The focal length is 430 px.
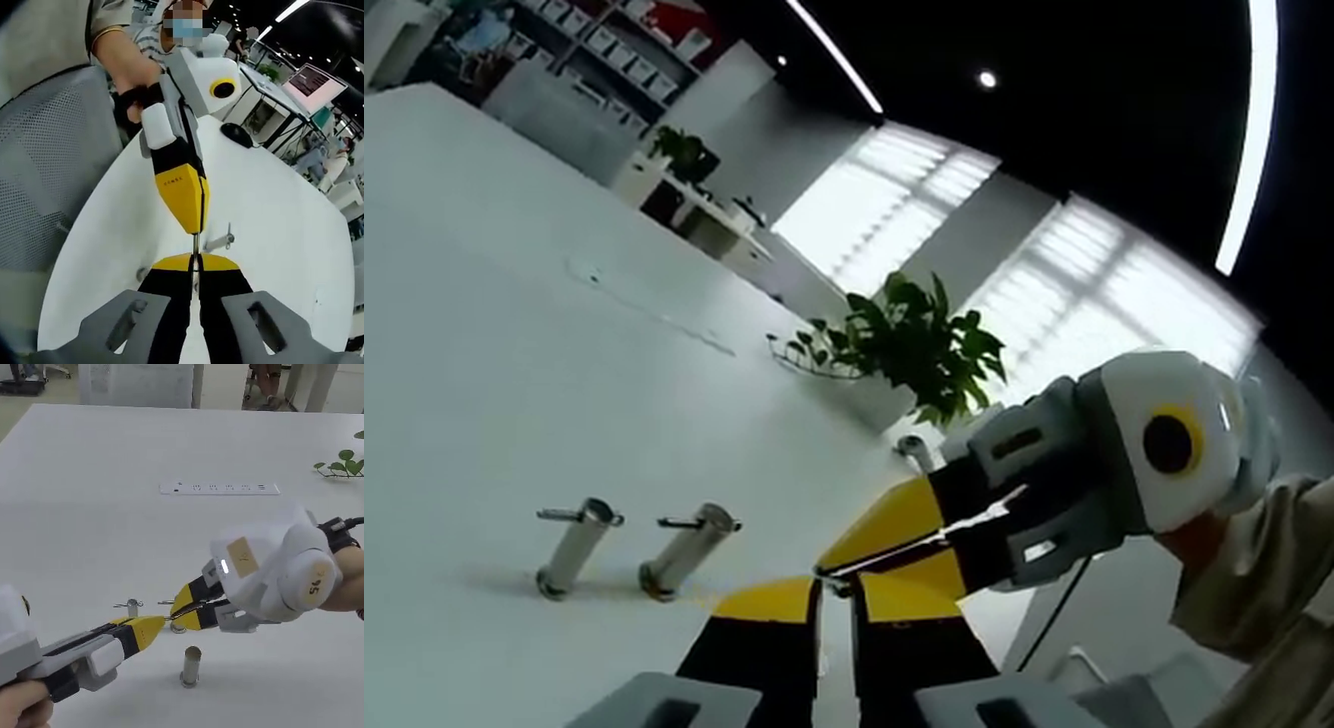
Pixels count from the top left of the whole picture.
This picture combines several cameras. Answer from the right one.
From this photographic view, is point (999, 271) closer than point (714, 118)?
Yes

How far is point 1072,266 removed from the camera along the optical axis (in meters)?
2.55

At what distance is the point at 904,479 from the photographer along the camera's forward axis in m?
0.80

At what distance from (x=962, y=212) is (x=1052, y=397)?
329.2 cm

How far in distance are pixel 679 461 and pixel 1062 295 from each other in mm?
2745

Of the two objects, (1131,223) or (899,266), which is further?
(899,266)

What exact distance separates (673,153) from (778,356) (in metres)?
2.83

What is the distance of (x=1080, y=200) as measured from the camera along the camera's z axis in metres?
2.68

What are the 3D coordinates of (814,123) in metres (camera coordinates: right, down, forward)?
(-0.406, -3.033, 4.718)

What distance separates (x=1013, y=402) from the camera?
96.94 inches

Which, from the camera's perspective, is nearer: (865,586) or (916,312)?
(865,586)

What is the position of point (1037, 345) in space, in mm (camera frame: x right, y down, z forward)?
(1196, -126, 2497)

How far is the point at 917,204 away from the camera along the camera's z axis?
11.352 feet

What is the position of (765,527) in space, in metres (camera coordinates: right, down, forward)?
(-0.069, 0.135, 0.331)

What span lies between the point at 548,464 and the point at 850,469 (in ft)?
1.52

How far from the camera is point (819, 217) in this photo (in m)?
4.00

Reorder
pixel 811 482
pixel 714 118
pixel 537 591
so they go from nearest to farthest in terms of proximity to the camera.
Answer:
pixel 537 591 → pixel 811 482 → pixel 714 118

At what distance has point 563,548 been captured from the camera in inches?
5.20

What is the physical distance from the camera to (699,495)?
0.972ft

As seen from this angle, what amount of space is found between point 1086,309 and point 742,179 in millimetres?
4319

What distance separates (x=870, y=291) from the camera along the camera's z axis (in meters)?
3.36

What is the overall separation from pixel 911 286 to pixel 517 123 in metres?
1.03

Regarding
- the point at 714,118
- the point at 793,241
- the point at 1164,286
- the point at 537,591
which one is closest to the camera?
the point at 537,591
